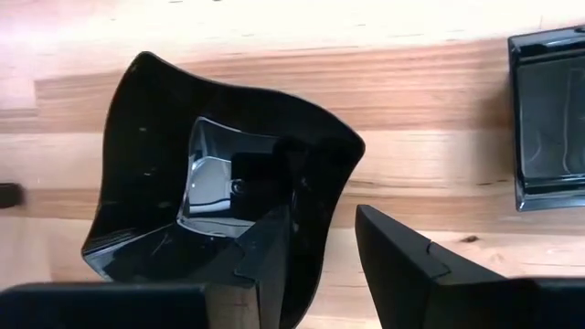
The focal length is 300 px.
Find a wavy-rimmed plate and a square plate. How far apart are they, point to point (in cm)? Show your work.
Wavy-rimmed plate: pixel (175, 175), depth ≈ 13.6 cm
Square plate: pixel (548, 119), depth ≈ 10.9 cm
Gap in the image plane ≈ 15.2 cm
Depth gap = 13.6 - 10.9 = 2.7 cm
Total distance = √(gap in the image plane² + depth gap²) = √(15.2² + 2.7²) = 15.4 cm
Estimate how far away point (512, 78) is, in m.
0.107
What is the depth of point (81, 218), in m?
0.152
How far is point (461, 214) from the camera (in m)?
0.124
